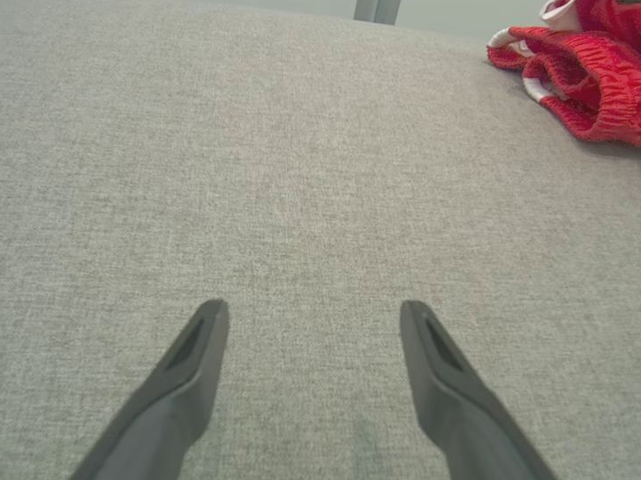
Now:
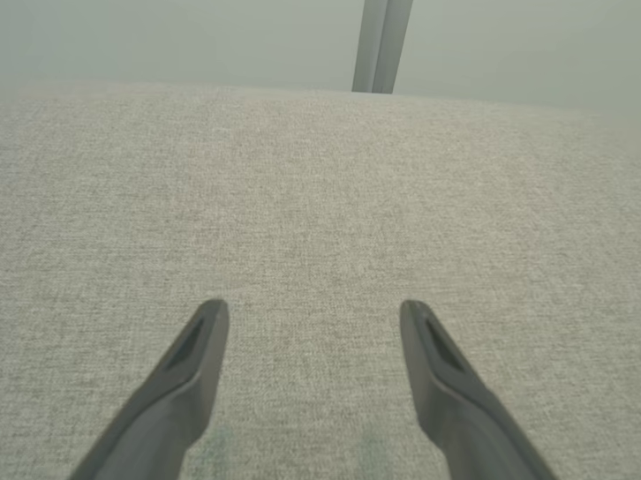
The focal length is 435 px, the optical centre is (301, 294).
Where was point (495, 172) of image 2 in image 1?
[467, 86]
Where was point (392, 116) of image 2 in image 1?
[380, 36]
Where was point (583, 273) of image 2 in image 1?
[527, 163]
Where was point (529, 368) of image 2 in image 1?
[466, 221]
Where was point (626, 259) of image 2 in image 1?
[568, 158]
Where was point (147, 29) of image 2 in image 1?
out of view
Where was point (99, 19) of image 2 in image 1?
out of view
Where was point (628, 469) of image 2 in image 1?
[535, 294]
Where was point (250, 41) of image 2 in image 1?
out of view
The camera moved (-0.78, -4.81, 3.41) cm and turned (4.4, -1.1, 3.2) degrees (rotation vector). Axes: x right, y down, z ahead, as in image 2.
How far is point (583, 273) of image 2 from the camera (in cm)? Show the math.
Match in image 1: (527, 163)
Lens distortion: small
Corrected for the turn = (527, 163) rotated by (-4.4, 1.1, -3.2) degrees = (526, 185)
Disparity in y = 185 - 273 = -88 px
Pixels from centre = 185 - 294 = -109 px
Depth = (focal length * move down - pixels from centre * move ahead) / disparity = (435 * (-4.81) - (-109) * 3.41) / (-88) = (-2092.35 - (-371.69)) / (-88) = -1720.66 / (-88) = 19.6 cm
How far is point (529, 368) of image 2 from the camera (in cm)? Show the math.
Match in image 1: (466, 221)
Lens distortion: small
Corrected for the turn = (466, 221) rotated by (-4.4, 1.1, -3.2) degrees = (470, 245)
Disparity in y = 245 - 368 = -123 px
Pixels from centre = 245 - 294 = -49 px
Depth = (focal length * move down - pixels from centre * move ahead) / disparity = (435 * (-4.81) - (-49) * 3.41) / (-123) = (-2092.35 - (-167.09)) / (-123) = -1925.26 / (-123) = 15.7 cm
